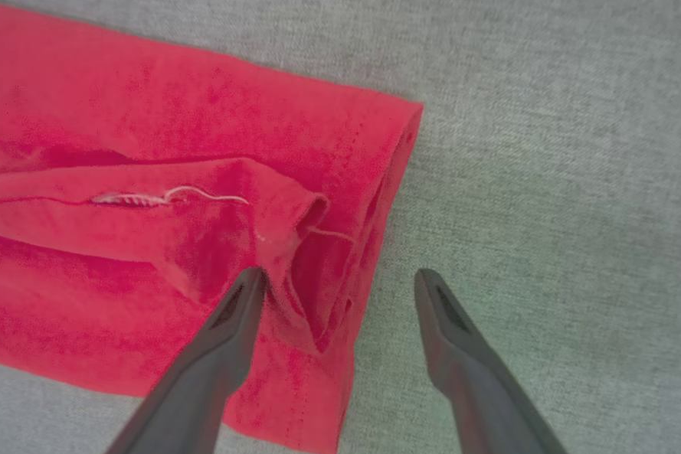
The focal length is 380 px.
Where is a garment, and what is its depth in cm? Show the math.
Position in the image: (25, 115)
Edges: (50, 378), (136, 37)
Apparent span = √((136 - 50)² + (378 - 37)²) = 352 px
Real span ≈ 12.8 cm
Depth = focal length · real span / apparent span = 380 · 12.8 / 352 = 13.8 cm
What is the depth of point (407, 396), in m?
0.128
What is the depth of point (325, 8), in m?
0.120
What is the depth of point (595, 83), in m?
0.112
